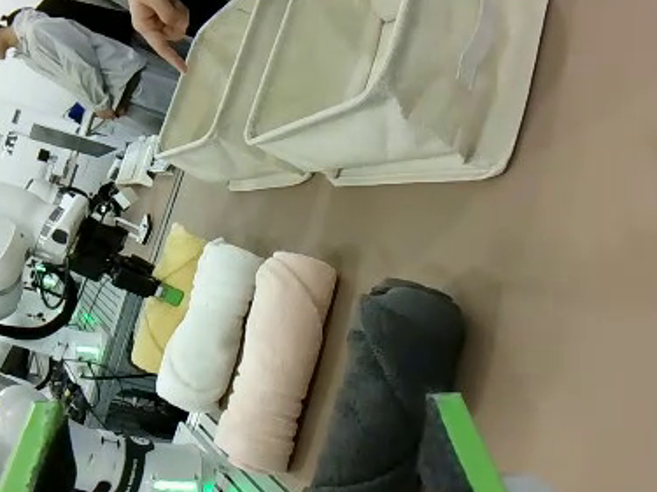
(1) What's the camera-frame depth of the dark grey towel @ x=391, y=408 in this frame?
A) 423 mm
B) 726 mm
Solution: A)
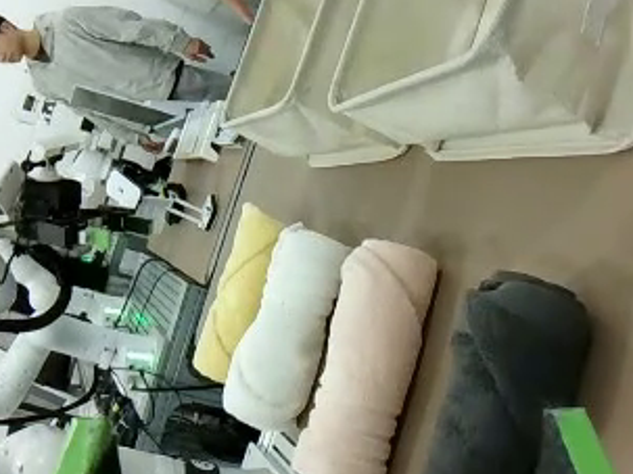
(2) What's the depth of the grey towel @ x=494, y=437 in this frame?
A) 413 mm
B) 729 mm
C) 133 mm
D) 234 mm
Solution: A)
